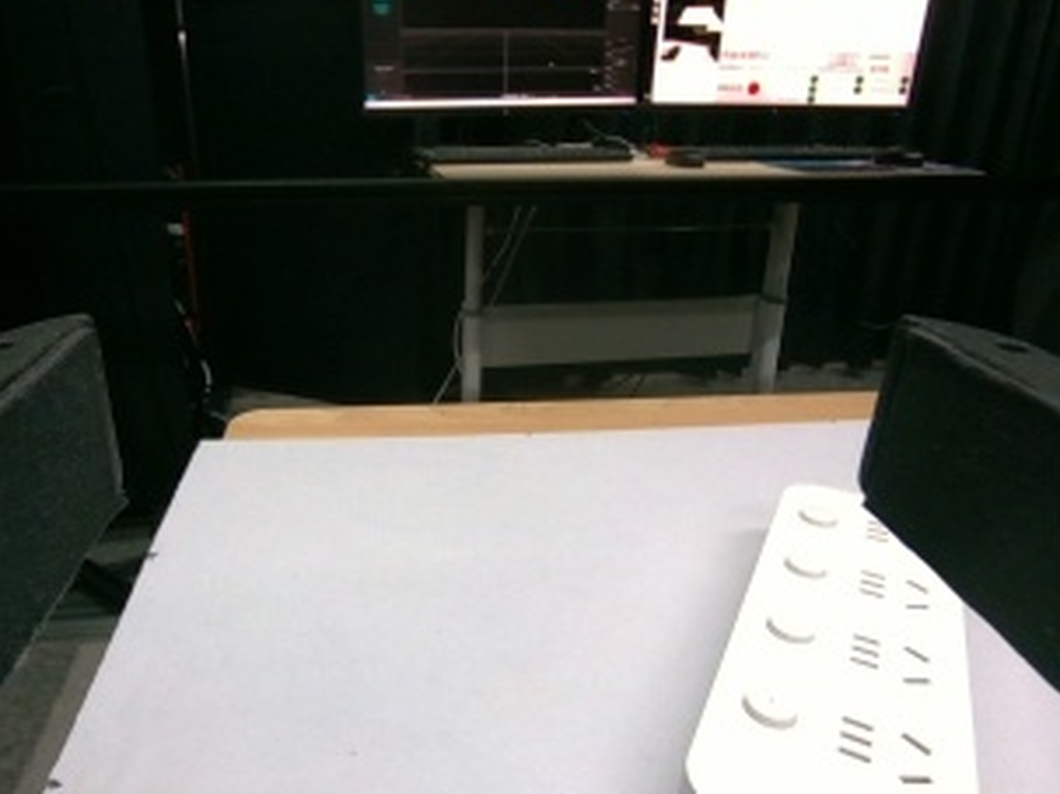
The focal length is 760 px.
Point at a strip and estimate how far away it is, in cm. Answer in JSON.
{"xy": [848, 652], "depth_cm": 24.1}
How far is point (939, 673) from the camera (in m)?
0.232
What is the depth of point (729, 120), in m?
2.277
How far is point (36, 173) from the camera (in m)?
1.362
